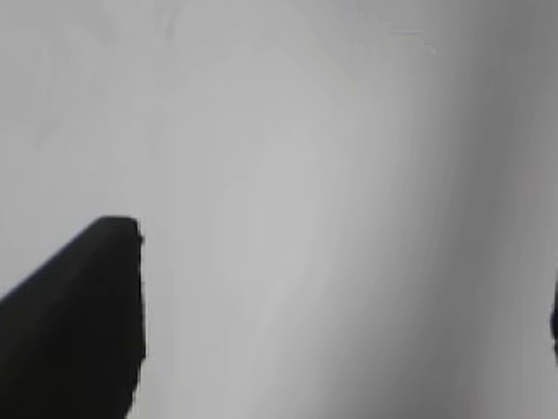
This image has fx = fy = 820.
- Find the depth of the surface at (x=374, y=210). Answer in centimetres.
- Approx. 34.8cm.
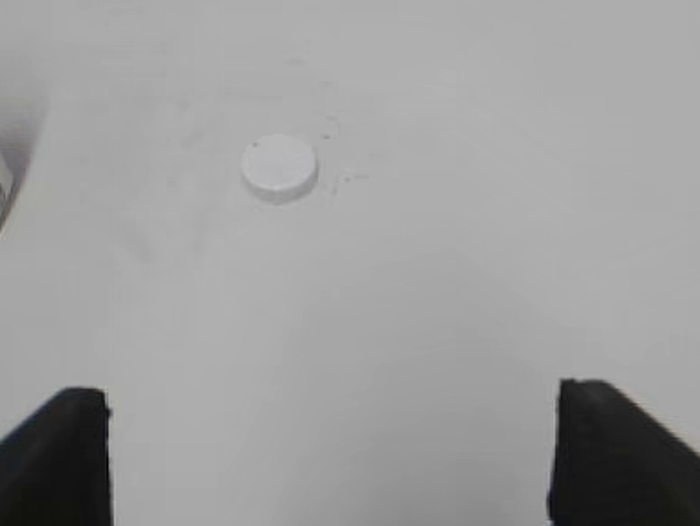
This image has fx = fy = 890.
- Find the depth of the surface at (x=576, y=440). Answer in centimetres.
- Approx. 11.1cm.
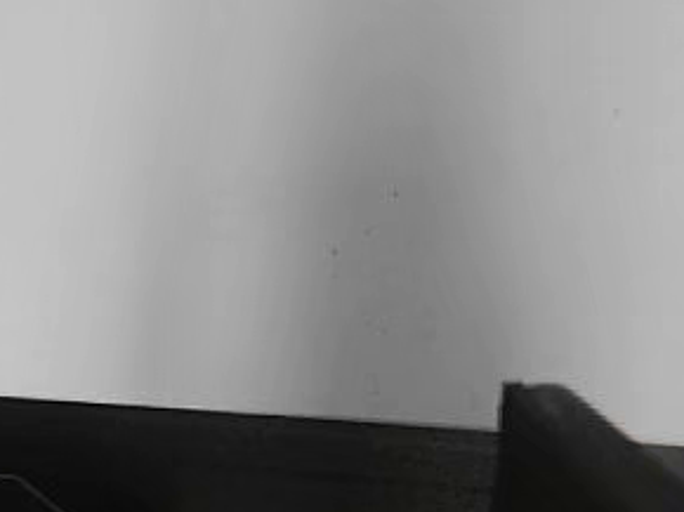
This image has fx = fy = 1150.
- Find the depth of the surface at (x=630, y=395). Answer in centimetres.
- Approx. 32.1cm.
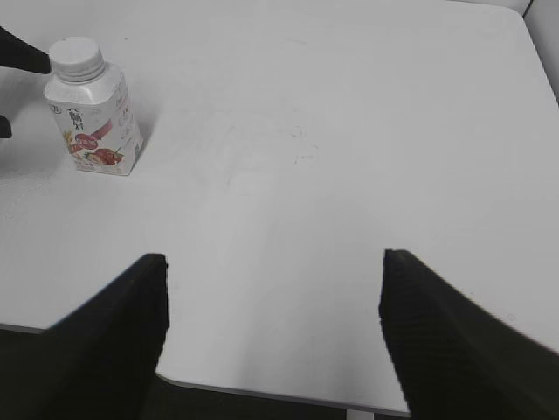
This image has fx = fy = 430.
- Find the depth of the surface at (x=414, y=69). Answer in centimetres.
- Approx. 56.0cm.
